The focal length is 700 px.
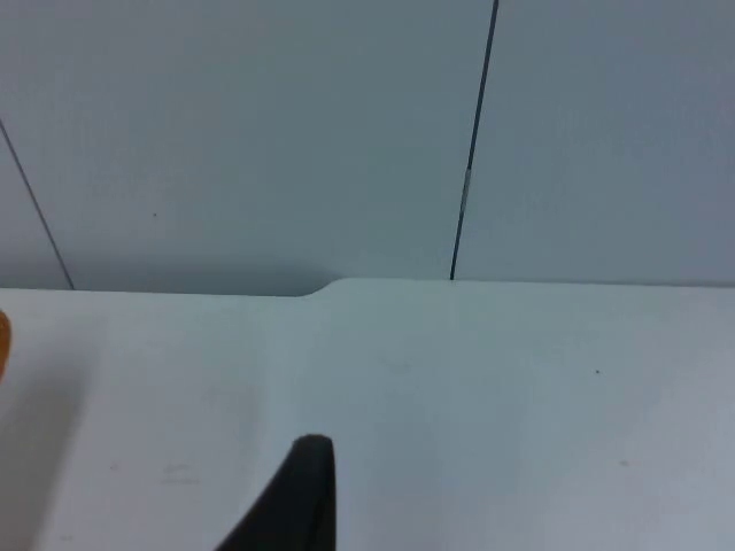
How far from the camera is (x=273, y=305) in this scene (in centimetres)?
70.9

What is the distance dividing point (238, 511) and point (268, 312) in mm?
211

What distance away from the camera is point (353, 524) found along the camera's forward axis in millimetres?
553

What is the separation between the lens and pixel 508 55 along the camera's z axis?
1.764 feet

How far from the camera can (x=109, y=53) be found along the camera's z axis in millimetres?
547

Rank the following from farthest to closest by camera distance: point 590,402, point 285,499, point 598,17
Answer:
point 590,402
point 598,17
point 285,499

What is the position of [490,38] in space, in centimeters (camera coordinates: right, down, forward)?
(9.3, -19.2, 52.6)

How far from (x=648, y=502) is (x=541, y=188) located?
282 millimetres

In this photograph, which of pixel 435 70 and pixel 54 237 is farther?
pixel 54 237

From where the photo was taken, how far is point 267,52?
0.541m

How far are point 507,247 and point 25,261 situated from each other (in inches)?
19.46

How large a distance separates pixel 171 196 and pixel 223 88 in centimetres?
13.6

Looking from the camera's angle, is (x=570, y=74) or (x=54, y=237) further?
(x=54, y=237)

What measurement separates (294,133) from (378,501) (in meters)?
0.315

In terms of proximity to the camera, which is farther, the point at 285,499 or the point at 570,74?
the point at 570,74

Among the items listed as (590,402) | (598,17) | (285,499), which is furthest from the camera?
(590,402)

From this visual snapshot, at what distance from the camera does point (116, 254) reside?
28.41 inches

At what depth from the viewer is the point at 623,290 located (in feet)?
2.402

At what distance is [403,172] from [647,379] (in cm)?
29.6

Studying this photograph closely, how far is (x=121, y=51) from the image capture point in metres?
0.545

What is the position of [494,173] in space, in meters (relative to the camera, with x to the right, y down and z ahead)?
(0.115, -0.109, 0.627)

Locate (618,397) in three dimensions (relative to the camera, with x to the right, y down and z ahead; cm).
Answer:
(22.9, 9.3, 64.0)

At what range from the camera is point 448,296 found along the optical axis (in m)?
0.723
